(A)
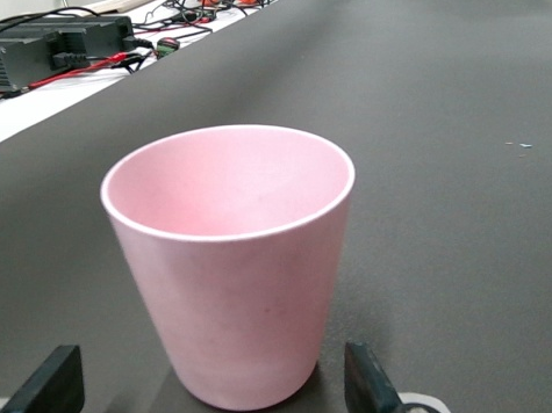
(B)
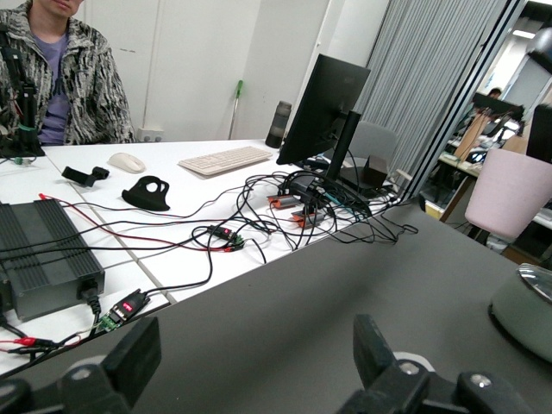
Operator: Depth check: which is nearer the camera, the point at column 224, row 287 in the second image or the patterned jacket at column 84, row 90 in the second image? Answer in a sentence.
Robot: In the comparison between the point at column 224, row 287 in the second image and the patterned jacket at column 84, row 90 in the second image, the closer to the camera is the point at column 224, row 287 in the second image.
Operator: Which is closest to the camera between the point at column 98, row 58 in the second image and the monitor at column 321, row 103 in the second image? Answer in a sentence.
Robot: Weighing the point at column 98, row 58 in the second image against the monitor at column 321, row 103 in the second image for camera distance, the nearer is the monitor at column 321, row 103 in the second image.
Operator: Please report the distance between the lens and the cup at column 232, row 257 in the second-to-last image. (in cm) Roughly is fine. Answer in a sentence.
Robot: From where the picture was taken, the cup at column 232, row 257 in the second-to-last image is about 11 cm away.
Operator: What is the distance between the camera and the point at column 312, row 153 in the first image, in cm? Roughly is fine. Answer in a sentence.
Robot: The point at column 312, row 153 in the first image is at a depth of 16 cm.
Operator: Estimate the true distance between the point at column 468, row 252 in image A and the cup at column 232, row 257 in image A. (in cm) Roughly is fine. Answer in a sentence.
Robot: The 3D distance between the point at column 468, row 252 in image A and the cup at column 232, row 257 in image A comes to 16 cm.
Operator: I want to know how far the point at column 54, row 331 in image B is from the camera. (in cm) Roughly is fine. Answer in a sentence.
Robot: The point at column 54, row 331 in image B is at a depth of 49 cm.
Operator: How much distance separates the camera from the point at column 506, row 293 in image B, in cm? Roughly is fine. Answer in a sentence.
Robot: In camera coordinates, the point at column 506, row 293 in image B has a depth of 84 cm.
